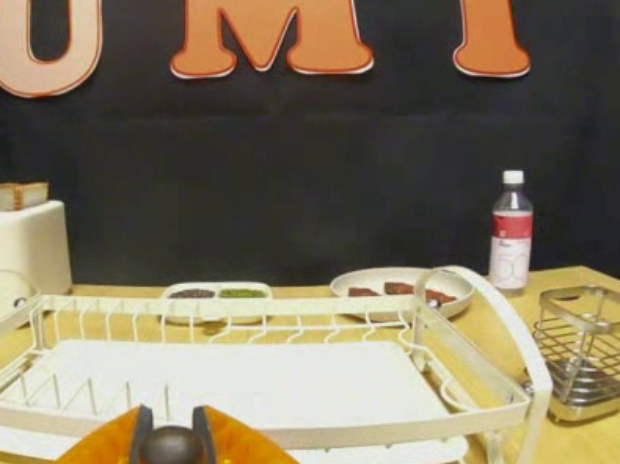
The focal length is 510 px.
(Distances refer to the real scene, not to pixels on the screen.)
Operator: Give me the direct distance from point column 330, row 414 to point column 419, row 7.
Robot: ~76.7 cm
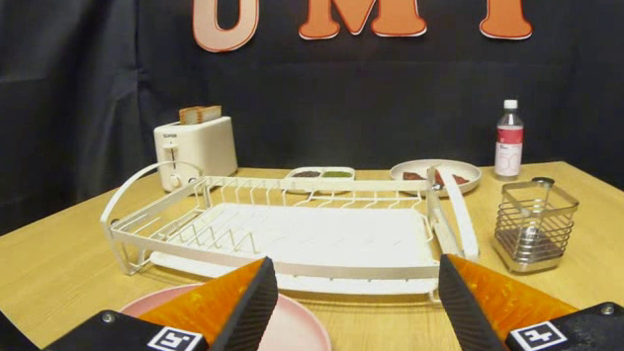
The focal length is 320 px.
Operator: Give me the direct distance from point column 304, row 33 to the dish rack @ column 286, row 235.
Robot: ~64.7 cm
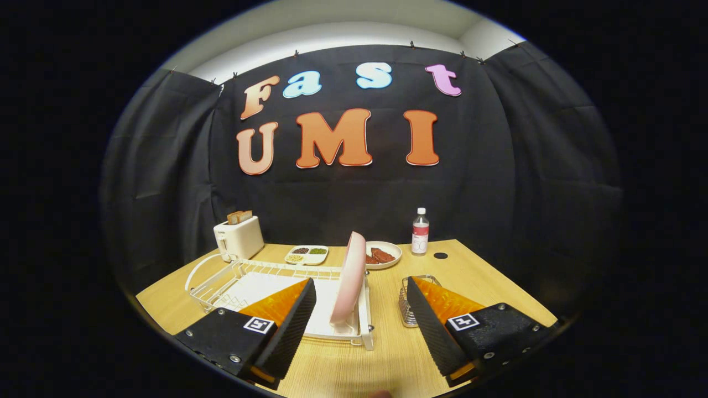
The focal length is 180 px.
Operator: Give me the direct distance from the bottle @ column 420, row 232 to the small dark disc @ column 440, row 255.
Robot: ~13.1 cm
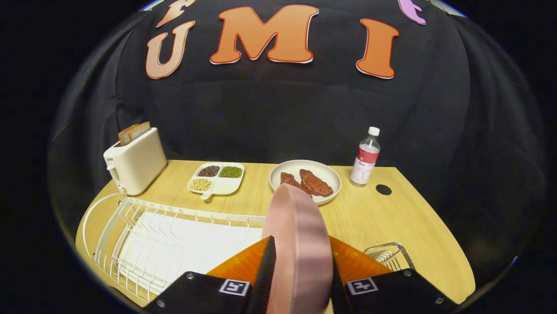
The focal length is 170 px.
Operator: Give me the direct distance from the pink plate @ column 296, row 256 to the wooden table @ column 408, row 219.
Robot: ~39.1 cm
